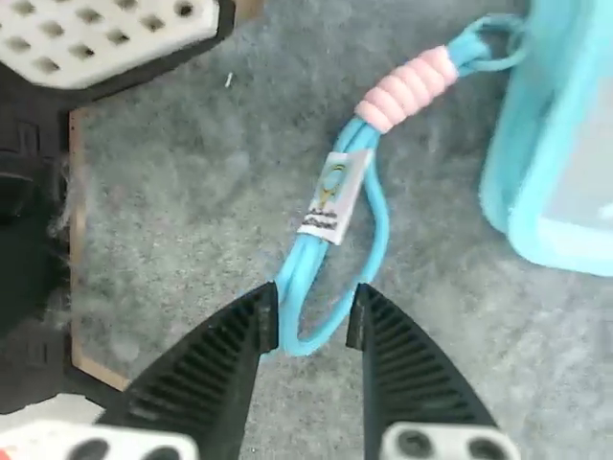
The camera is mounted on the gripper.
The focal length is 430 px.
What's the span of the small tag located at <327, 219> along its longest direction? Roughly 3.1 centimetres
